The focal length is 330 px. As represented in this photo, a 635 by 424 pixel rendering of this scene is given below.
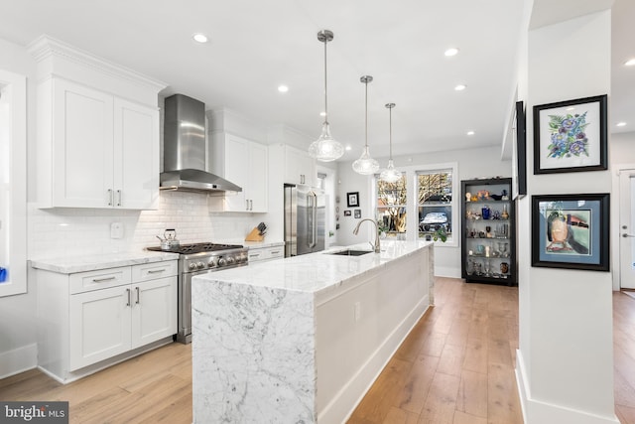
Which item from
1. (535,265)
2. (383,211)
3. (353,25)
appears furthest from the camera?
(383,211)

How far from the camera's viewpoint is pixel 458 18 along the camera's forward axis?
2.34m

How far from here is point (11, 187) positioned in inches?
104

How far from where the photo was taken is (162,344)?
125 inches

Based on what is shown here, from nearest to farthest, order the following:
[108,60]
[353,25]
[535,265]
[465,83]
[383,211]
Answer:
[535,265]
[353,25]
[108,60]
[465,83]
[383,211]

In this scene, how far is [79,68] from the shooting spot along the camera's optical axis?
110 inches

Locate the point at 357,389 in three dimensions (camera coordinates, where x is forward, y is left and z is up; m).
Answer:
(2.16, -0.27, -1.18)

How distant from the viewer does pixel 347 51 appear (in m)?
2.77

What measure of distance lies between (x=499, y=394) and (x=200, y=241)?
3554 mm

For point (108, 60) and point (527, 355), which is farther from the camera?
point (108, 60)

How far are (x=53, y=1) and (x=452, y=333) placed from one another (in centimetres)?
439

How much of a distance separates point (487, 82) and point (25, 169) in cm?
441

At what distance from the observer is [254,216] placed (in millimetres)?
5098

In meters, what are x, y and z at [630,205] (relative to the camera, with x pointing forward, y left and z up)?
(5.36, -5.16, 0.11)

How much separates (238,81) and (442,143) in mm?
4272

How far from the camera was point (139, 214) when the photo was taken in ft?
11.6

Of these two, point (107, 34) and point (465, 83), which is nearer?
point (107, 34)

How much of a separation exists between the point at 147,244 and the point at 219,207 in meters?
1.02

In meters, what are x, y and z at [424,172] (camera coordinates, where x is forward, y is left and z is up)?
(7.04, -2.31, 0.86)

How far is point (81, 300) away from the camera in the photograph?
98.0 inches

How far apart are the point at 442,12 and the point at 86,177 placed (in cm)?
315

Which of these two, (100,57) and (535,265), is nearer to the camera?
(535,265)

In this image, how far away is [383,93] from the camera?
373 cm
